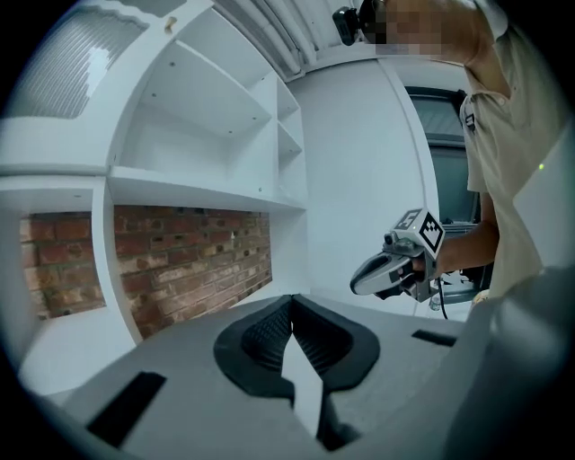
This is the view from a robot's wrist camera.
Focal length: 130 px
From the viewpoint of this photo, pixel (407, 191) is 28 inches away.
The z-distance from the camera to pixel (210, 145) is 18 inches.
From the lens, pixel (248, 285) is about 29 inches away.
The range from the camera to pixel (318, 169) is 38 inches.
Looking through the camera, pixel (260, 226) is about 34 inches away.
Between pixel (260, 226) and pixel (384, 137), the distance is 42 inches.
